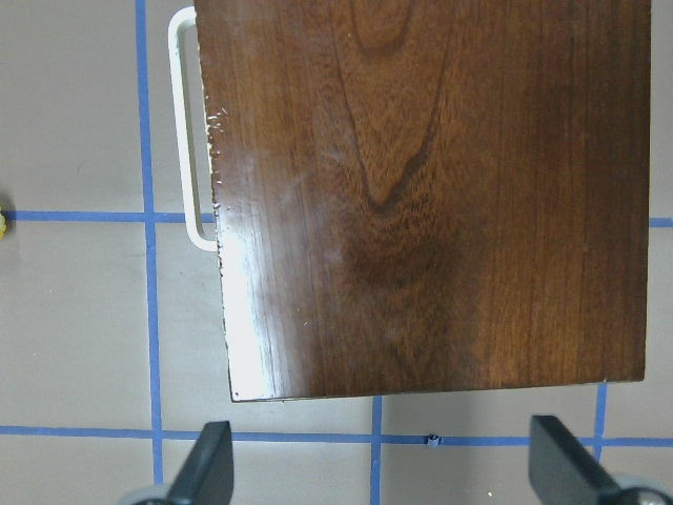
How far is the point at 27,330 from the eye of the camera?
0.523 meters

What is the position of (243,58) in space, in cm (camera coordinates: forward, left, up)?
(27.8, 5.5, 11.2)

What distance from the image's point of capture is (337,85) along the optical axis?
0.916ft

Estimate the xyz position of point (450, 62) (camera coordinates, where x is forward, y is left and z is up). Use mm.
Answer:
(277, -63, 109)

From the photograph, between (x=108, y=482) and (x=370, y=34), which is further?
(x=108, y=482)

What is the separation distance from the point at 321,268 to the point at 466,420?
12.78 inches

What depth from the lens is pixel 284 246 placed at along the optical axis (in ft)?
0.957

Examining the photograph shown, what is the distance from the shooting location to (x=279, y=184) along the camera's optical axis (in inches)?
11.30

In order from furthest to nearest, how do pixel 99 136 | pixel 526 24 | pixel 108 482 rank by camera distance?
pixel 108 482 → pixel 99 136 → pixel 526 24

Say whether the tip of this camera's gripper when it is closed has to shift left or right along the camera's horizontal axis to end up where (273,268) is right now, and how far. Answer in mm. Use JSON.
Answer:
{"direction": "left", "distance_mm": 52}

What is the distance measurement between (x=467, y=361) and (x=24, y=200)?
1.546ft

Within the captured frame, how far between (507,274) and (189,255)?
337 millimetres

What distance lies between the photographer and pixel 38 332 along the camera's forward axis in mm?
523

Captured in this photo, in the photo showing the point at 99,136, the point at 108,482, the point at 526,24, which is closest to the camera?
the point at 526,24

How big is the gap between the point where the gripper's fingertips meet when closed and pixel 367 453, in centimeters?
40.7

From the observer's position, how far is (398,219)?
28.8 cm

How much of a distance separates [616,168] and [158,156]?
410 mm

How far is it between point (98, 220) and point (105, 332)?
0.395ft

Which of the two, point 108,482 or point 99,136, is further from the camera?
point 108,482

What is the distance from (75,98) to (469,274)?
1.422 ft

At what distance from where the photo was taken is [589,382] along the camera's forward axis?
30.2 centimetres

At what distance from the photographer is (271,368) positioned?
0.302m

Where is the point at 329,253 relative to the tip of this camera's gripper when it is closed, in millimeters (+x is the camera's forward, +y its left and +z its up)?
(131, 18, 58)

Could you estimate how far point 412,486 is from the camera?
538 millimetres

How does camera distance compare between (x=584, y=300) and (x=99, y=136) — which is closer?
(x=584, y=300)

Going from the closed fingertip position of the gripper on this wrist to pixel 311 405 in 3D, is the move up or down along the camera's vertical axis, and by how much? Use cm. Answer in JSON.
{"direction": "down", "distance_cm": 10.6}

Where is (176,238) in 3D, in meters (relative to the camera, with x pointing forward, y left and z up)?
(0.507, 0.170, 0.017)
